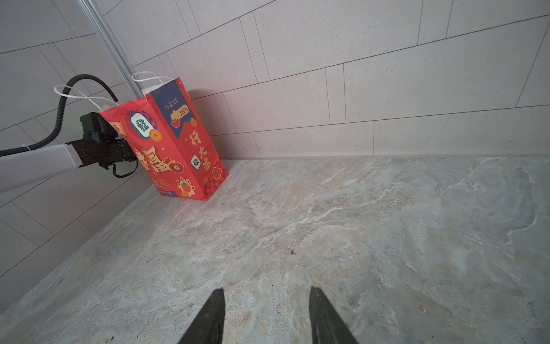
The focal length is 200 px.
Question: Guess how far the surface at (x=57, y=214) is from the lens. Give it in cm. Round it. Write numbers in words.
Answer: fifty-two centimetres

Question: Which one's further back, the surface at (x=193, y=40) or the red paper bag seen at (x=173, y=150)?
Answer: the surface at (x=193, y=40)

Question: How far off is the red paper bag seen at (x=173, y=150) from the surface at (x=292, y=50) in cm? Round it. Write numbers in words.
Answer: thirty-four centimetres

Question: what is distance between the surface at (x=74, y=101) and the surface at (x=193, y=40)
Give it in cm. Round it. Write numbers in words.
Answer: forty centimetres

Question: Does the surface at (x=125, y=271) lie farther from the camera than the surface at (x=74, y=101)?
Answer: nope

Question: How far from the camera would you say the surface at (x=193, y=186) is in cm? Round it. Write numbers in words.
Answer: fifty-one centimetres

Question: Estimate the camera's range to the surface at (x=292, y=50). Give it in cm. Round it. Write numbers in words.
Answer: forty-five centimetres

Question: how far between the surface at (x=193, y=186) and the surface at (x=192, y=111)
Give it in cm. Round it. Write numbers in words.
Answer: eighteen centimetres

